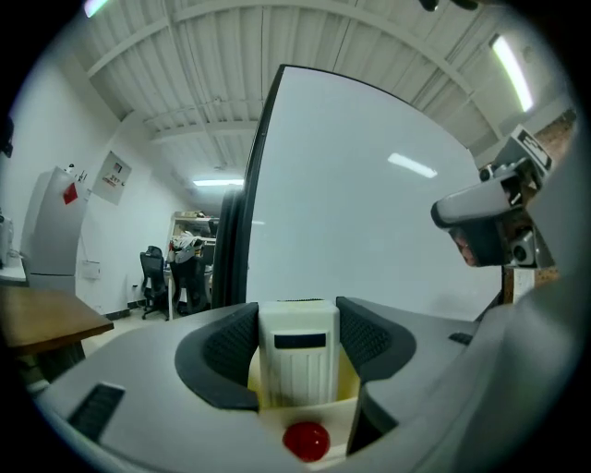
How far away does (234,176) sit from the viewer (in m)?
2.405

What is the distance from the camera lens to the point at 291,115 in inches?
9.13

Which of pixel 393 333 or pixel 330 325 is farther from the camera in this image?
pixel 330 325

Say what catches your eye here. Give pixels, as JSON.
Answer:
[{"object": "white eraser", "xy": [297, 362]}]

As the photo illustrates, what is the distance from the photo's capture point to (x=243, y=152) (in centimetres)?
190.4

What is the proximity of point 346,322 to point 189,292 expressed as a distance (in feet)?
5.735

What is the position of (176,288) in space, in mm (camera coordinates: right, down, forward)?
(-1326, 589, 1218)

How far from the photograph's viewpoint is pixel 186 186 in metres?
2.482

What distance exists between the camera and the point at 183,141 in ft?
4.809

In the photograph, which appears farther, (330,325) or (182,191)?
(182,191)

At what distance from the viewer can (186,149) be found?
1616mm

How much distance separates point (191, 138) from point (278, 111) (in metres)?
2.174

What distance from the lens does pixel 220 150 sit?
1775 mm

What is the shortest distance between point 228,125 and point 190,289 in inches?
79.14

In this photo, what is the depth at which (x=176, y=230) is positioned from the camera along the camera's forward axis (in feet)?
7.946

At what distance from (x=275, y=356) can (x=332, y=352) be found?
3.3 cm

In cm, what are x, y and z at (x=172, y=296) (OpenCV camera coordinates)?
(-140.6, 68.6, 120.2)

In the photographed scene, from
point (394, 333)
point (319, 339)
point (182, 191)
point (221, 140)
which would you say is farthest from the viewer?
point (182, 191)
